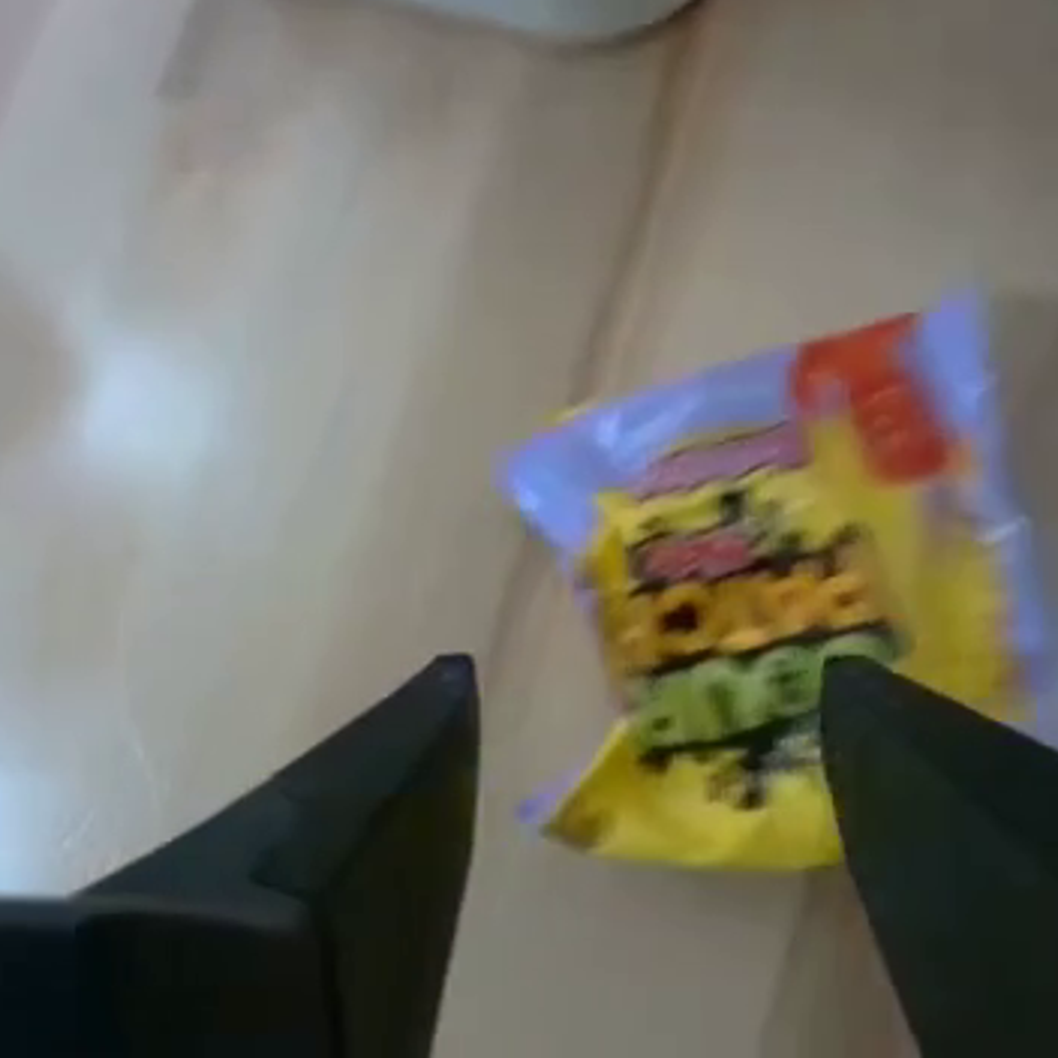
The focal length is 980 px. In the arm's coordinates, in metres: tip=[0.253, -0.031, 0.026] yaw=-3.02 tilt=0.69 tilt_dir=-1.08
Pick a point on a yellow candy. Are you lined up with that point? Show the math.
Yellow candy: at (779, 590)
Where the gripper would land if lowered straight down: (686, 713)
Error right in the image ≈ 0.013 m
Error up in the image ≈ 0.016 m
Image right, in the arm's axes = (cos(yaw), sin(yaw)) = (cos(-3.02), sin(-3.02)) = (-0.993, -0.121)
Image up, in the arm's axes = (-sin(yaw), cos(yaw)) = (0.121, -0.993)
Move = error right × image right + error up × image up = 0.013 × (-0.993, -0.121) + 0.016 × (0.121, -0.993) = (-0.011, -0.017) m
Goal = tip + move = (0.253, -0.031) + (-0.011, -0.017) = (0.242, -0.048) m
Length of the move = √((-0.011)² + (-0.017)²) = 0.02025 m
Lined up (within 0.02 m)? 0.02025 ≥ 0.02, so no
